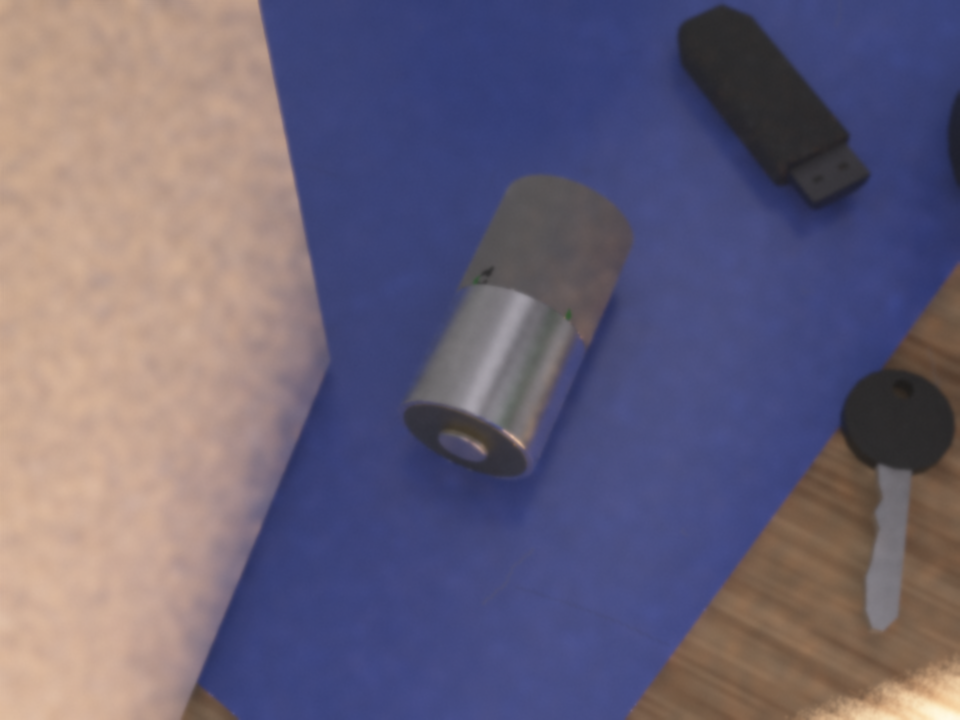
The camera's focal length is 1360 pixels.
Say the depth of the surface at (x=550, y=245). Tell me briefly.
=> Estimated at 0.239 m.
I want to know how far the key near (x=894, y=458) is from the camera. Tell me briefly.
=> The key near (x=894, y=458) sits about 0.245 m away.
What's the distance to the plug near (x=769, y=106) from the camera position? Tell me briefly.
=> That's 0.273 m.
What's the distance between the key near (x=894, y=458) and the plug near (x=769, y=106)? Tell me briefly.
=> roughly 0.076 m
